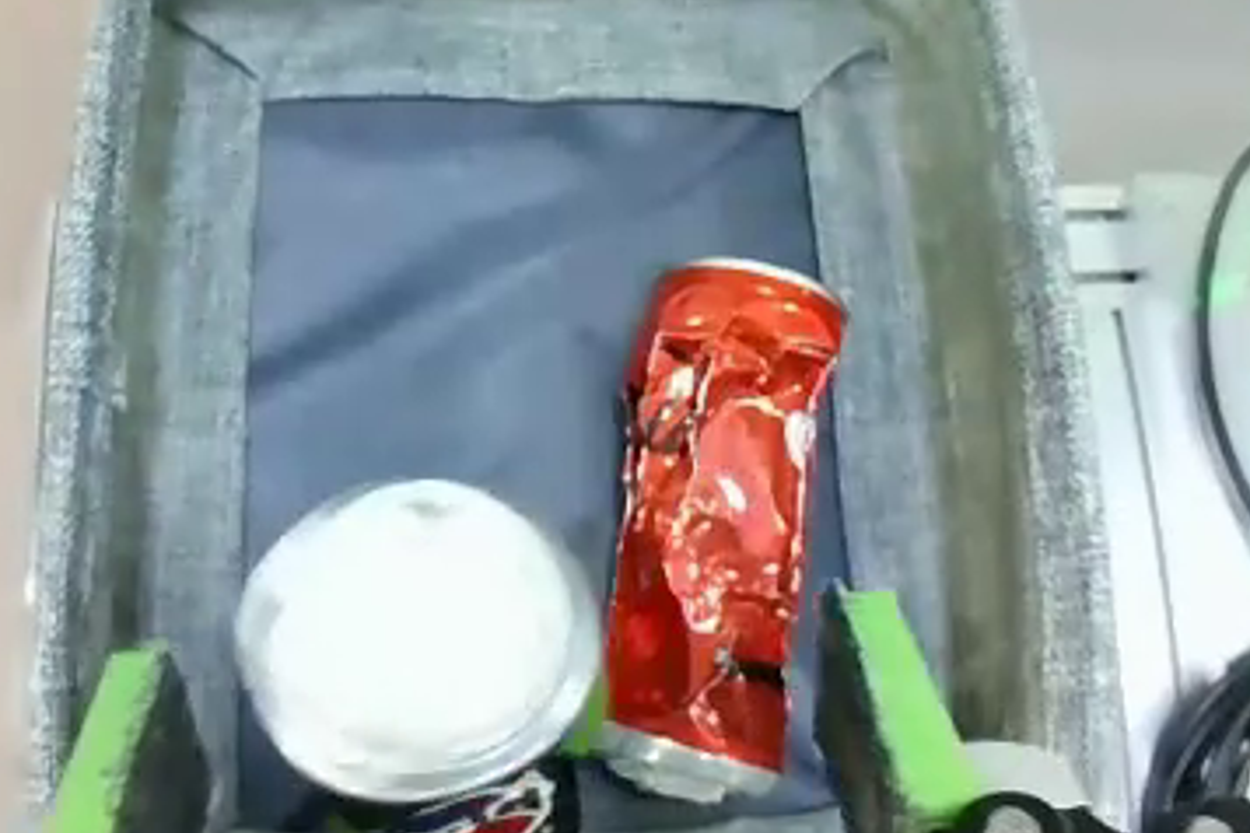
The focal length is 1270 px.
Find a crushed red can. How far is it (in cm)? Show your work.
Location: (740, 337)
Endpoints: (674, 794), (747, 263)
Size in pixels = sqrt((747 - 674)^2 + (794 - 263)^2) = 536 px
Physical size ≈ 12.5 cm
Distance = focal length * physical size / size in pixels = 1270 * 12.5 / 536 = 29.6 cm
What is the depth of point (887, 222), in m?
0.355
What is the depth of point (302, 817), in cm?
29.3
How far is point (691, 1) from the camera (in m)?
0.356
